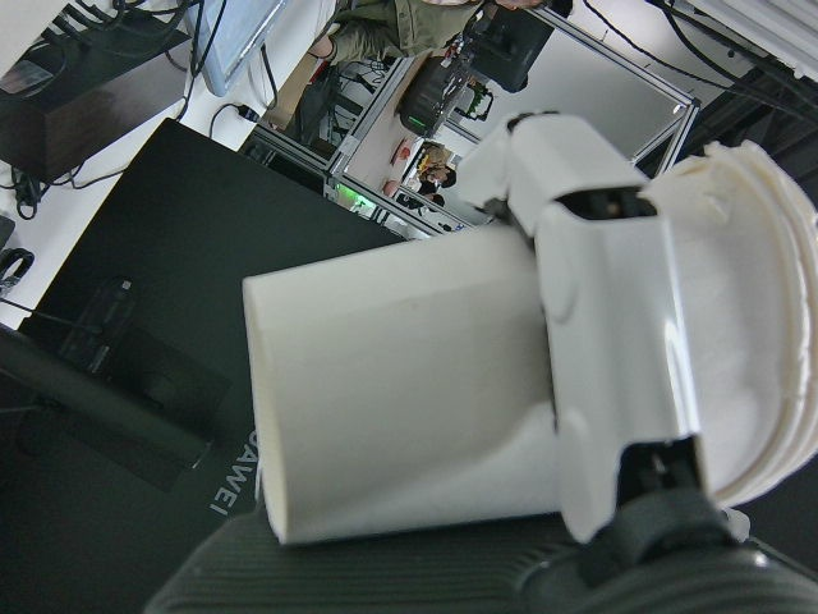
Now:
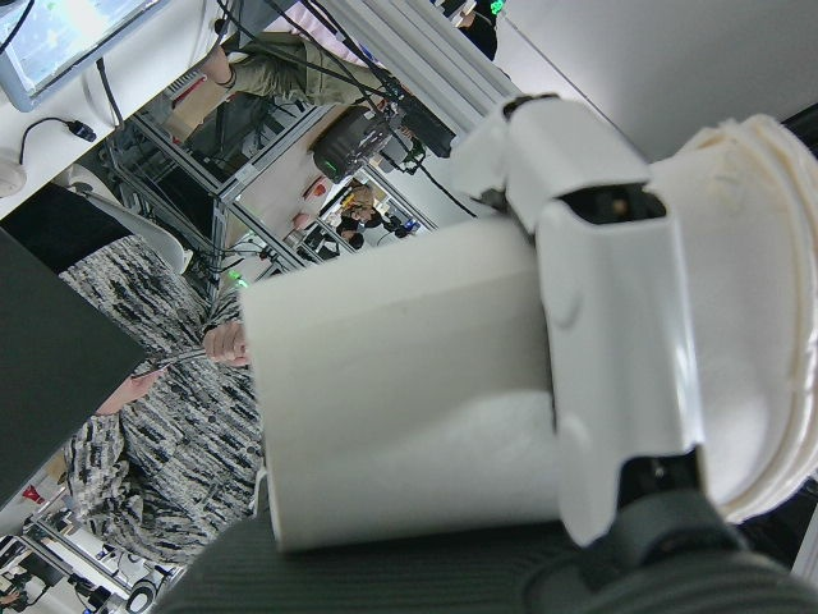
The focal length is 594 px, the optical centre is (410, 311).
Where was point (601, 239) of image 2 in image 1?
moved
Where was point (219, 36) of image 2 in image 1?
[336, 2]
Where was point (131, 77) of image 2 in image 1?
[279, 54]
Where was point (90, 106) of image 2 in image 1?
[251, 90]
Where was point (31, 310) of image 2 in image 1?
[322, 232]
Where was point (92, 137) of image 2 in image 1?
[256, 118]
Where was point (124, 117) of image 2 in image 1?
[275, 95]
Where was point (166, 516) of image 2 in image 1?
hidden
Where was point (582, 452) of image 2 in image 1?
moved
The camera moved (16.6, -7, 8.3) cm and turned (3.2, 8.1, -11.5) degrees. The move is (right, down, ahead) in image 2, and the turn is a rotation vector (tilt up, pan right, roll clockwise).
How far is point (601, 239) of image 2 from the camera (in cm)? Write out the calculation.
In image 1: it moved, so can't triangulate
Depth by eye: about 8.5 cm
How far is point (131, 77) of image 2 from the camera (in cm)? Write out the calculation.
In image 1: (279, 54)
Lens distortion: small
Corrected for the turn = (279, 54) rotated by (-3.2, -8.1, 11.5) degrees = (245, 55)
Disparity in x = 245 - 131 = 114 px
Pixels from centre = 245 - 410 = -165 px
Depth = (focal length * move right - pixels from centre * move ahead) / disparity = (594 * 16.6 - (-165) * 8.3) / 114 = (9860.4 - (-1369.5)) / 114 = 11229.9 / 114 = 98.5 cm
